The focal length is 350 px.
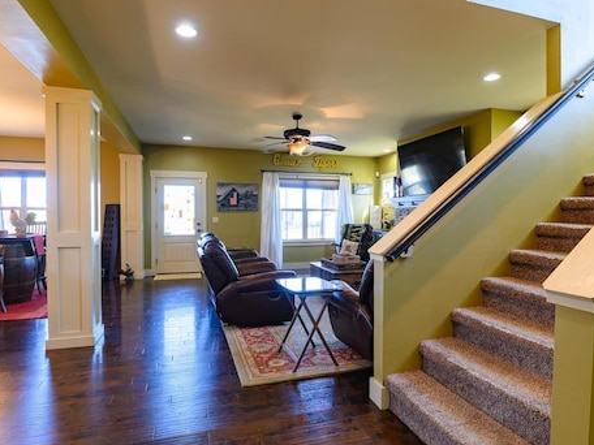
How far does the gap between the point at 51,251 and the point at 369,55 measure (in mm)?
3364

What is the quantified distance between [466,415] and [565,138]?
224 centimetres

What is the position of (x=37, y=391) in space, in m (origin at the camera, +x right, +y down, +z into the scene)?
(-1.79, 1.17, 2.49)

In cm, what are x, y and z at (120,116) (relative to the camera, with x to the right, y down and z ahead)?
(-245, -148, 501)

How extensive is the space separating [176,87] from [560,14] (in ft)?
12.1

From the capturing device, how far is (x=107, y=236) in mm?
6967

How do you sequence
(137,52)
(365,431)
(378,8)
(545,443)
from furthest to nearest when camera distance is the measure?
(137,52) → (378,8) → (365,431) → (545,443)

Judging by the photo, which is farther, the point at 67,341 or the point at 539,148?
the point at 67,341

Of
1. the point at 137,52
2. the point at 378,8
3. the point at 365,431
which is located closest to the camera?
the point at 365,431

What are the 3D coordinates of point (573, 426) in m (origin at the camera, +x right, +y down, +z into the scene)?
(0.89, 0.65, 1.08)

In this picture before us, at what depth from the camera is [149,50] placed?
311cm

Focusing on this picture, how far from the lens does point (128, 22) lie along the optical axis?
267 cm

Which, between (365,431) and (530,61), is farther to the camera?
(530,61)

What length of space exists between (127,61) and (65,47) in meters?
0.68

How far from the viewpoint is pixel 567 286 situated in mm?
1080

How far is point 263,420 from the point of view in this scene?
208cm

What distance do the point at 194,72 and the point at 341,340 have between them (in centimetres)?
298

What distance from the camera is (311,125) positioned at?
5825 millimetres

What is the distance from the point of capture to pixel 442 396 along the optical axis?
6.29 feet

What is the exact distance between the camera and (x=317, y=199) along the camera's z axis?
8.29m

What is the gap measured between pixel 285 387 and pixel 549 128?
273 centimetres

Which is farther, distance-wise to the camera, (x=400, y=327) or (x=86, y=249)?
(x=86, y=249)

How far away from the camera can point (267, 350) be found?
3.13 meters
